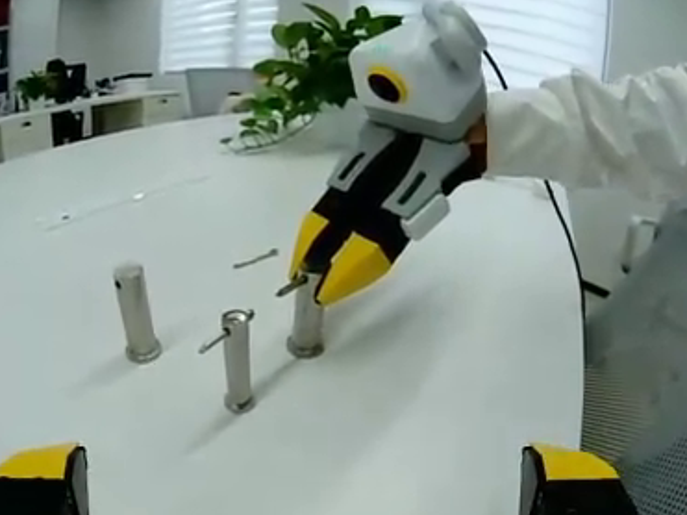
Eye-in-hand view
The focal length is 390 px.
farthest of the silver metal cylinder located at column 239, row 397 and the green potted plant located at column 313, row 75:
The green potted plant.
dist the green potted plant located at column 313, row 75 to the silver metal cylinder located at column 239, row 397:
0.77 m.
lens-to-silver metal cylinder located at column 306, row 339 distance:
0.26 m.
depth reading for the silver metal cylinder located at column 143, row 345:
0.24 m.
